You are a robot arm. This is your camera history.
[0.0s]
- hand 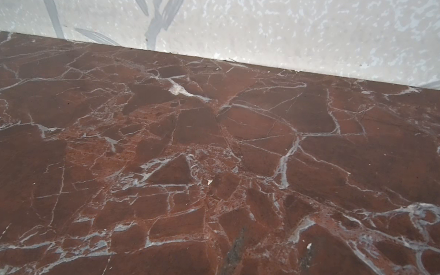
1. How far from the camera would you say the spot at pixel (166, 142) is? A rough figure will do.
From where the picture was taken, the spot at pixel (166, 142) is about 28 cm away.
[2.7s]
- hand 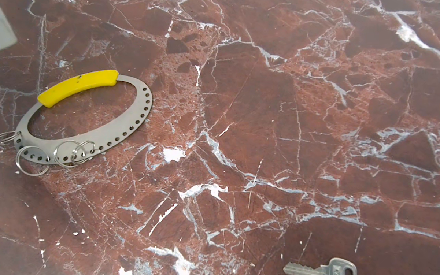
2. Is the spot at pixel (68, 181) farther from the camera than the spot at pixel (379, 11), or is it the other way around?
As for the spot at pixel (68, 181) and the spot at pixel (379, 11), the farther away is the spot at pixel (379, 11).
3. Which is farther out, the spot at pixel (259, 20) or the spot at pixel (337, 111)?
Comparing the spot at pixel (337, 111) and the spot at pixel (259, 20), the more distant object is the spot at pixel (259, 20).
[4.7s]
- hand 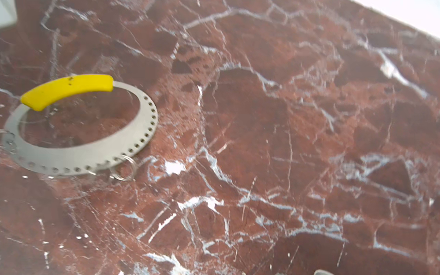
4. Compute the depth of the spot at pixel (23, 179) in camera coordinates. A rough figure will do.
The depth of the spot at pixel (23, 179) is 24 cm.
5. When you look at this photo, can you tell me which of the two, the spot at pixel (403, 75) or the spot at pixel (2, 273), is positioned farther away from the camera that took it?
Checking the spot at pixel (403, 75) against the spot at pixel (2, 273), the farther from the camera turns out to be the spot at pixel (403, 75).
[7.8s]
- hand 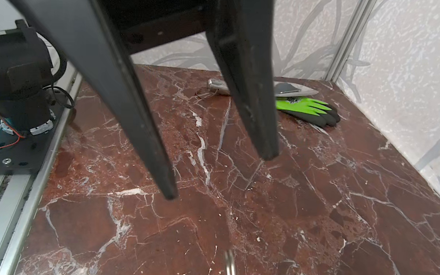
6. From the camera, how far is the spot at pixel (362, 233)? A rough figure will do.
Seen from the camera, the spot at pixel (362, 233) lies at a depth of 38 cm.
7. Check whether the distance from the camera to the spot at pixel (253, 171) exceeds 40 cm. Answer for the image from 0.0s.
no
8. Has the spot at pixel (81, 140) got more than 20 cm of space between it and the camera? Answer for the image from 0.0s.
yes
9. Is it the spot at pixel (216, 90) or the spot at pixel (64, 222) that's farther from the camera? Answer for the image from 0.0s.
Of the spot at pixel (216, 90) and the spot at pixel (64, 222), the one farther from the camera is the spot at pixel (216, 90).
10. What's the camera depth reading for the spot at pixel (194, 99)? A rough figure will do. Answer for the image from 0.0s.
In camera coordinates, the spot at pixel (194, 99) has a depth of 34 cm.
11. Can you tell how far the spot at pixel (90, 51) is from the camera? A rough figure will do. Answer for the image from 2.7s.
Seen from the camera, the spot at pixel (90, 51) lies at a depth of 30 cm.
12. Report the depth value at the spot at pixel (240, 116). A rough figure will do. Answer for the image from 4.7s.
Along the camera's viewing axis, the spot at pixel (240, 116) is 28 cm out.
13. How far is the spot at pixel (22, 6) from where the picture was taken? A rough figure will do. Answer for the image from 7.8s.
The depth of the spot at pixel (22, 6) is 7 cm.
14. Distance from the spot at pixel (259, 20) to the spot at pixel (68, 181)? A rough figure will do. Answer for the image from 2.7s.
The distance of the spot at pixel (68, 181) from the spot at pixel (259, 20) is about 26 cm.
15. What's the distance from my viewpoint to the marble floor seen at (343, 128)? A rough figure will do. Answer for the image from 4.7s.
Relative to the camera, the marble floor seen at (343, 128) sits at a depth of 27 cm.
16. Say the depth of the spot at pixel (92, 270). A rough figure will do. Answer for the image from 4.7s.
The spot at pixel (92, 270) appears at a camera distance of 20 cm.
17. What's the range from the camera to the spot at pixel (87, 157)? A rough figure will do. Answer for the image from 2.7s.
Relative to the camera, the spot at pixel (87, 157) sits at a depth of 23 cm.
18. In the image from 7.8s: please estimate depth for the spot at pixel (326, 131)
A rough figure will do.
From the lens, the spot at pixel (326, 131) is about 58 cm away.
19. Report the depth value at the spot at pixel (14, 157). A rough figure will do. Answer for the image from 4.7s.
The spot at pixel (14, 157) sits 25 cm from the camera.
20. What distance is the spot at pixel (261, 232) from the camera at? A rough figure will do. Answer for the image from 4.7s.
The spot at pixel (261, 232) is at a depth of 21 cm.
